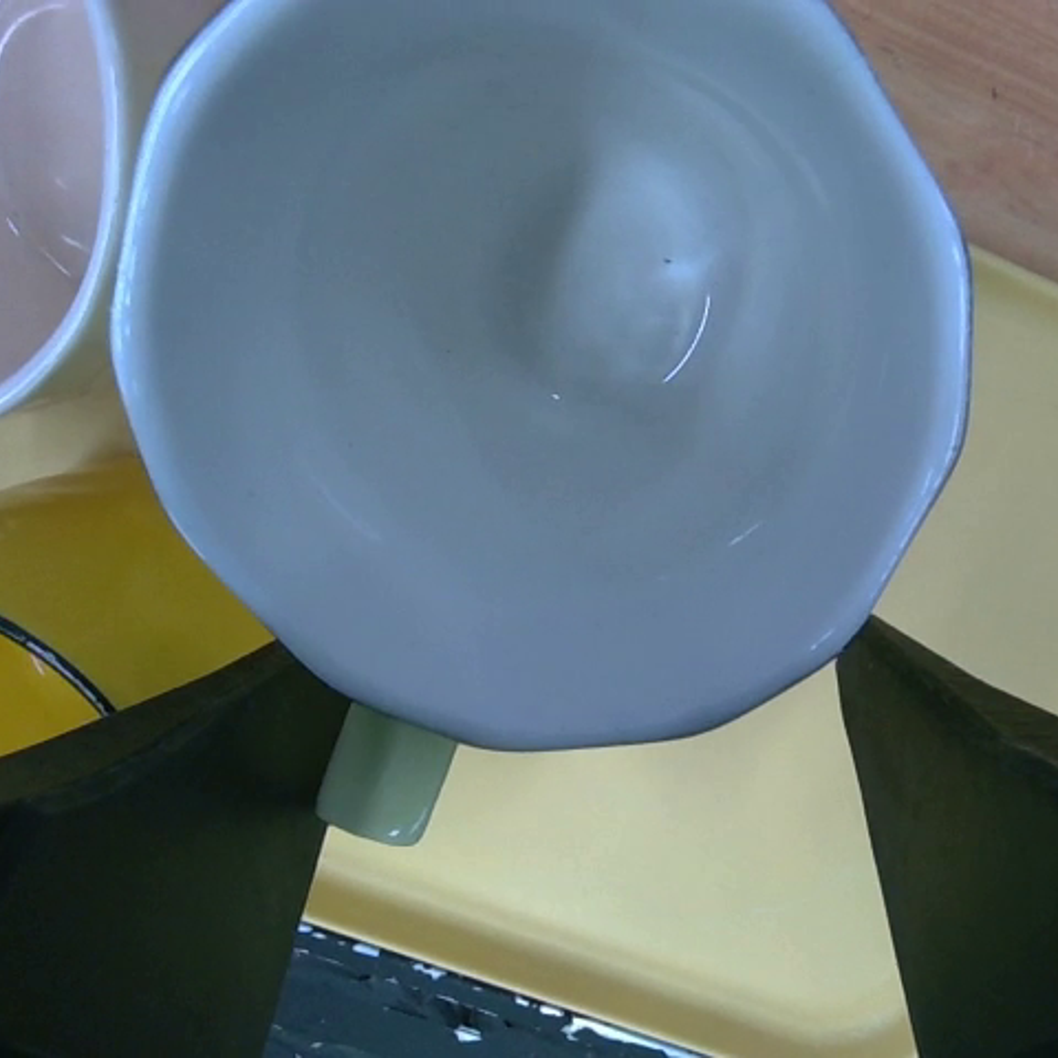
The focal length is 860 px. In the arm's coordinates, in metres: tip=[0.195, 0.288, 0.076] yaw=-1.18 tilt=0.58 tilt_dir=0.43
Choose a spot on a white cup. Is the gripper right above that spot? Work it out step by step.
White cup: at (49, 82)
Where the gripper would land: (615, 535)
Gap right in the image ~ -0.115 m
Gap up in the image ~ 0.097 m
Image right, in the arm's axes = (cos(yaw), sin(yaw)) = (cos(-1.18), sin(-1.18)) = (0.381, -0.925)
Image up, in the arm's axes = (-sin(yaw), cos(yaw)) = (0.925, 0.381)
Move = gap right * image right + gap up * image up = -0.115 * (0.381, -0.925) + 0.097 * (0.925, 0.381) = (0.046, 0.143) m
Target = tip + move = (0.195, 0.288) + (0.046, 0.143) = (0.241, 0.431) m
Length of the move = sqrt(0.046**2 + 0.143**2) = 0.150 m
Lined up (within 0.02 m)? 0.150 >= 0.02, so no
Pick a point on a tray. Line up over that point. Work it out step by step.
Tray: at (679, 891)
Where the gripper would land: (615, 535)
Gap right in the image ~ 0.017 m
Gap up in the image ~ -0.105 m
Image right, in the arm's axes = (cos(yaw), sin(yaw)) = (cos(-1.18), sin(-1.18)) = (0.381, -0.925)
Image up, in the arm's axes = (-sin(yaw), cos(yaw)) = (0.925, 0.381)
Move = gap right * image right + gap up * image up = 0.017 * (0.381, -0.925) + (-0.105) * (0.925, 0.381) = (-0.091, -0.056) m
Target = tip + move = (0.195, 0.288) + (-0.091, -0.056) = (0.104, 0.232) m
Length of the move = sqrt((-0.091)**2 + (-0.056)**2) = 0.107 m
Already lined up (within 0.02 m)? 0.107 >= 0.02, so no
